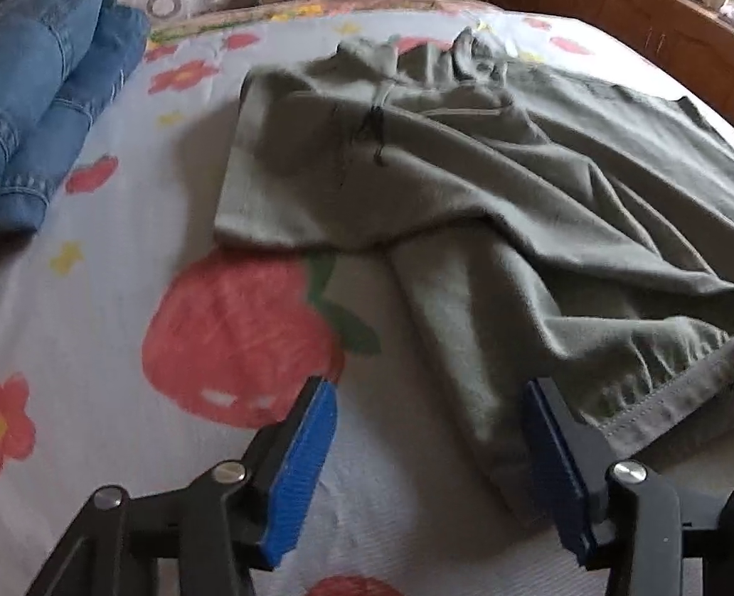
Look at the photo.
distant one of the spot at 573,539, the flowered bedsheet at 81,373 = The flowered bedsheet at 81,373.
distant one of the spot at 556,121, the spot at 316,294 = The spot at 556,121.
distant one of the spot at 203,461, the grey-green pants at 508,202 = The grey-green pants at 508,202.
